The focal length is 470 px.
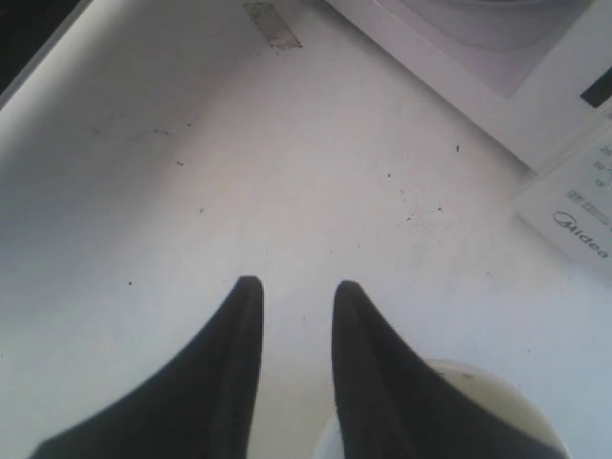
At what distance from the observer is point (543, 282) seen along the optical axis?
29.2 cm

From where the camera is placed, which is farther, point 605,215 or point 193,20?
point 193,20

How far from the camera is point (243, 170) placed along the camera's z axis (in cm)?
32.1

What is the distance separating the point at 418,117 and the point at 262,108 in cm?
11.1

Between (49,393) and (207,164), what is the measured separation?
0.164m

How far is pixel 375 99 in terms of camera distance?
0.339 m

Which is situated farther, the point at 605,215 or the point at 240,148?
the point at 240,148

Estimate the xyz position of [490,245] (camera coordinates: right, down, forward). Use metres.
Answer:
(0.118, 0.022, 0.301)

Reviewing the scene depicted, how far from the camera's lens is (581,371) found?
0.272m

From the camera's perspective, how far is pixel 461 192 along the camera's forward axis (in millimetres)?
314

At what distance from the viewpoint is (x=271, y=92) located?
0.342 meters

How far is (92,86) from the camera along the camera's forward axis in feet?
1.120

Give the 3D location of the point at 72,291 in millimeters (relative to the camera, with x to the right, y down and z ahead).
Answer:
(-142, 49, 290)

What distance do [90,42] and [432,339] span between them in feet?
1.050

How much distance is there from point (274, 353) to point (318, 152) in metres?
0.136

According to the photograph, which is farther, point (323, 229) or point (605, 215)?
point (323, 229)

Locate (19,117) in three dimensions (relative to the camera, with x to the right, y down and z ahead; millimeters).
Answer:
(-200, -65, 333)

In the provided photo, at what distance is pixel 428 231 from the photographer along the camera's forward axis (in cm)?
30.4

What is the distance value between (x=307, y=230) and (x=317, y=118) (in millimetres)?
85

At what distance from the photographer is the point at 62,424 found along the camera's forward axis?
0.862 ft

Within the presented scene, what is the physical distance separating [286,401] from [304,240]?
0.096 meters
